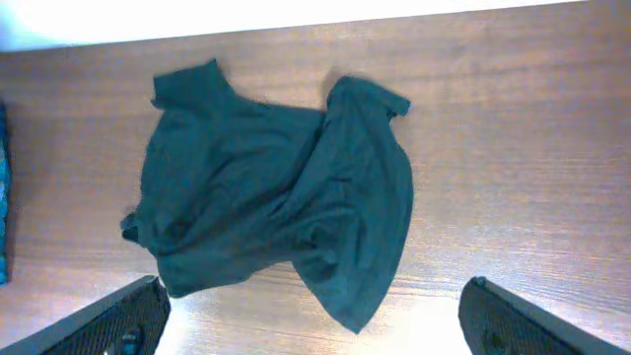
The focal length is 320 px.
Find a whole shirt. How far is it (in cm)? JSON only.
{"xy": [275, 187], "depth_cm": 49.2}
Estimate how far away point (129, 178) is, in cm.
55.7
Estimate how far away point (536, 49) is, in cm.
45.1
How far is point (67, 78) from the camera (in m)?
0.630
